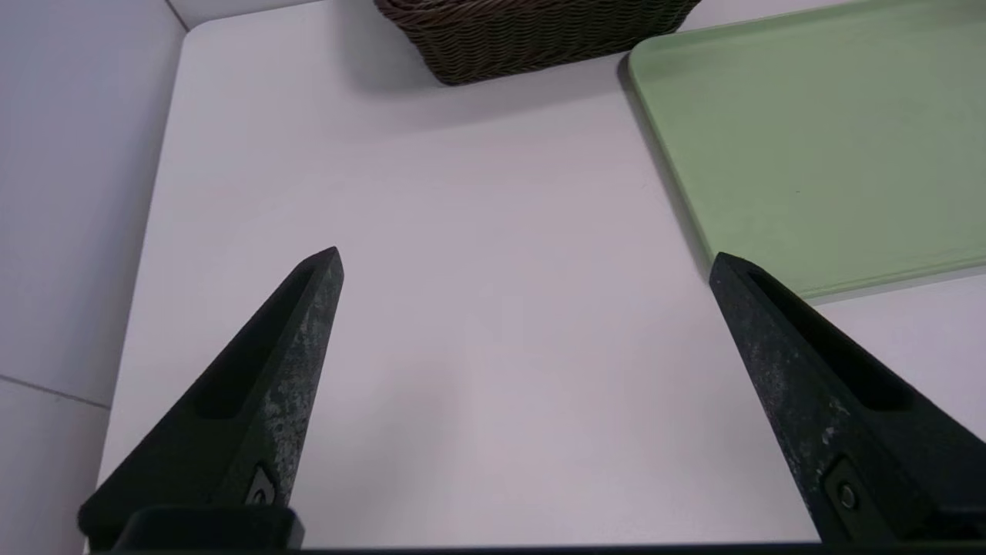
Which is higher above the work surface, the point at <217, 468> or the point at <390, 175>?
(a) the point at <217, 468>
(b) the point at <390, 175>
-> (a) the point at <217, 468>
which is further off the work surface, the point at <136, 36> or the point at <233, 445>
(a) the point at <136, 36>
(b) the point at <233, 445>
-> (b) the point at <233, 445>
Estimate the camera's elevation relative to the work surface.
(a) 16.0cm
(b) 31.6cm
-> (b) 31.6cm
